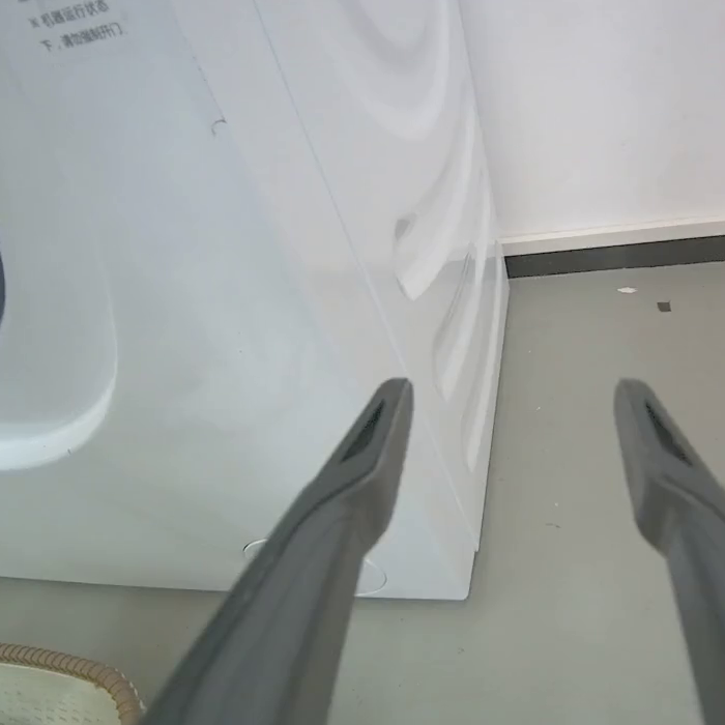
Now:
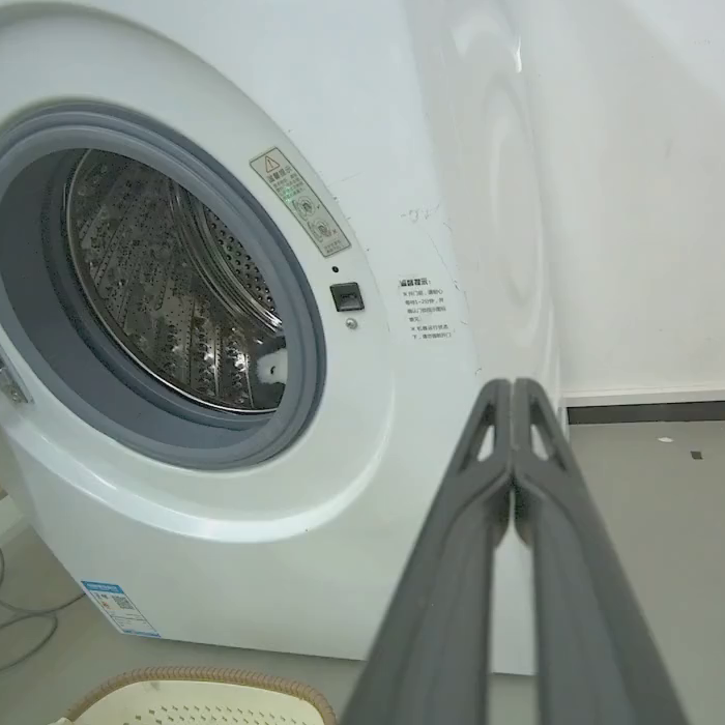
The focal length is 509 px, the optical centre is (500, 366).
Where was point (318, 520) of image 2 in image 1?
[80, 434]
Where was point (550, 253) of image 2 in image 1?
[465, 26]
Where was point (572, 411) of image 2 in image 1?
[511, 261]
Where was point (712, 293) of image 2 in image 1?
[691, 84]
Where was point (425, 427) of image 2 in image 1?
[161, 264]
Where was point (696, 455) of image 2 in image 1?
[664, 307]
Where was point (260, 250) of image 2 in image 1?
out of view
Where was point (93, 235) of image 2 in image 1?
out of view
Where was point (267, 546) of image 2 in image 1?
[31, 473]
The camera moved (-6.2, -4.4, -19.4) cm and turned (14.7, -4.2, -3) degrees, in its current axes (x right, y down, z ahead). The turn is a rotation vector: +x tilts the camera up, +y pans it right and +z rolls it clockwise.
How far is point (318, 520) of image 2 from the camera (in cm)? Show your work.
Same point in image 1: (80, 434)
Lens distortion: too large to triangulate
Estimated depth ~ 50.4 cm
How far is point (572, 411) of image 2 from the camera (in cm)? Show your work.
Same point in image 1: (511, 261)
Lens distortion: small
Without the rotation = (511, 261) rotated by (-14.7, 4.2, 3) degrees = (550, 395)
Shift in x = 550 - 572 = -22 px
Pixels from centre = 550 - 500 = 50 px
Depth = (focal length * move right - pixels from centre * move ahead) / shift = (509 * (-6.2) - 50 * (-19.4)) / (-22) = (-3155.8 - (-970)) / (-22) = -2185.8 / (-22) = 99.4 cm
